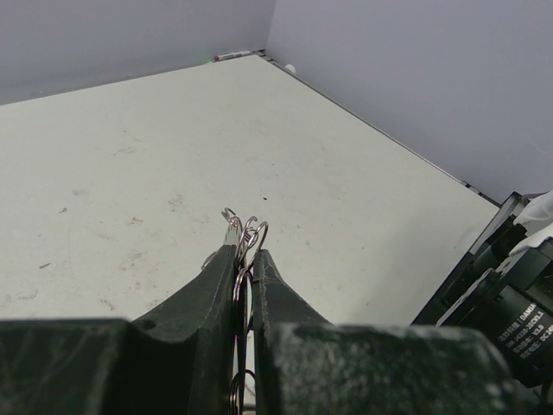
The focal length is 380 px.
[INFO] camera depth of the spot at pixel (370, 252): 58 centimetres.
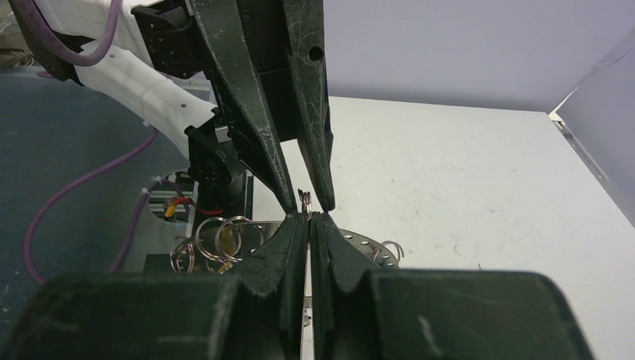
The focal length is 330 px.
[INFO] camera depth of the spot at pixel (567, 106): 79 centimetres.
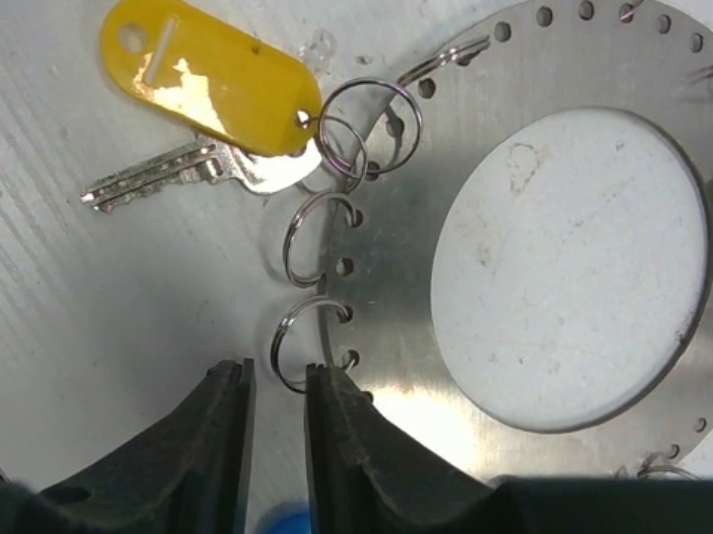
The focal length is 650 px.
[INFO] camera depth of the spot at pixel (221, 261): 15 centimetres.
